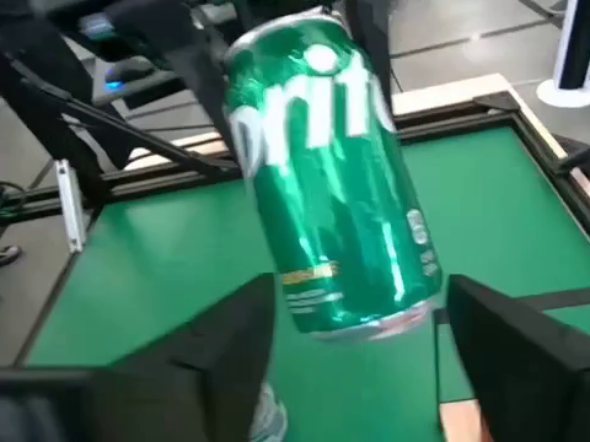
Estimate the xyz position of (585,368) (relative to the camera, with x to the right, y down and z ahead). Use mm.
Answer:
(44, 23, 56)

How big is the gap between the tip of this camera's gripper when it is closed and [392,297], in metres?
0.03

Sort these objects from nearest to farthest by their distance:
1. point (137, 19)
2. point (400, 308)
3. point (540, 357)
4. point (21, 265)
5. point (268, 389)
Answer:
point (540, 357) → point (400, 308) → point (137, 19) → point (268, 389) → point (21, 265)

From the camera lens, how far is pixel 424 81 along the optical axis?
2.14m

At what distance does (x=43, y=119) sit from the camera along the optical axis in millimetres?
650

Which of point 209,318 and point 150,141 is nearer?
point 209,318

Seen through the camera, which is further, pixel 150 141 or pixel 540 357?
pixel 150 141

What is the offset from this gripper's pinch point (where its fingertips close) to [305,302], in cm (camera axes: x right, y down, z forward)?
(-1.6, 1.1, 3.9)

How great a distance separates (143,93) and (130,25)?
92.8cm

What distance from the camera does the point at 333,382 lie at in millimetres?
406

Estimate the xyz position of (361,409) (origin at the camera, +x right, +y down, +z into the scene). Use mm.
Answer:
(65, 183, 379)

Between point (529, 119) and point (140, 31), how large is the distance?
61.1 centimetres

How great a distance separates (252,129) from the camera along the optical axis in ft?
0.51

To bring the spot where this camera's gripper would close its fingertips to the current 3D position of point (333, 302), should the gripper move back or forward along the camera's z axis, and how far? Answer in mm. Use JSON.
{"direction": "forward", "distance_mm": 34}

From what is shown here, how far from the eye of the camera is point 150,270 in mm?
603

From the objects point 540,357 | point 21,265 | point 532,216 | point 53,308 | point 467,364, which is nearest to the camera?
point 540,357

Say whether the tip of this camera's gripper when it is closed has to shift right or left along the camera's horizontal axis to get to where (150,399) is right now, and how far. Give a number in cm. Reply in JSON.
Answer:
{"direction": "left", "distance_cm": 3.6}

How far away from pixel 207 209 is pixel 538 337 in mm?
639

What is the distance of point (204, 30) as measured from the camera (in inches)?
6.78

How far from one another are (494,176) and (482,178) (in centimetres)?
1.7

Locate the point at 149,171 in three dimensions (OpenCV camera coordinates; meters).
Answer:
(-0.271, -0.093, 0.771)

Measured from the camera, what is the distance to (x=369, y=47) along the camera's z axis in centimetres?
16.8

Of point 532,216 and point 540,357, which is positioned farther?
point 532,216

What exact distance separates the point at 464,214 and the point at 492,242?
60 mm

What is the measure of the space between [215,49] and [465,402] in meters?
0.32

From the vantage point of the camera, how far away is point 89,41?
0.19 meters

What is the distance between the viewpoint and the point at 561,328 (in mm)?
69
